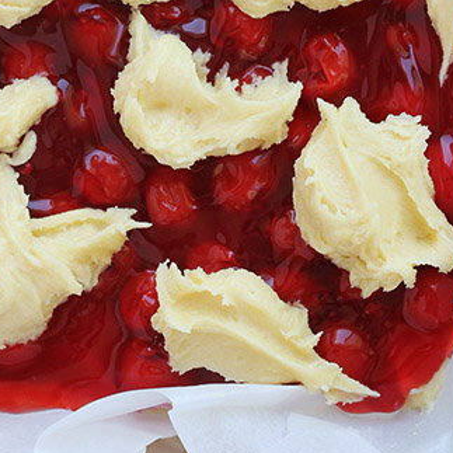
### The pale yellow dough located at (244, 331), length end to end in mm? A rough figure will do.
75

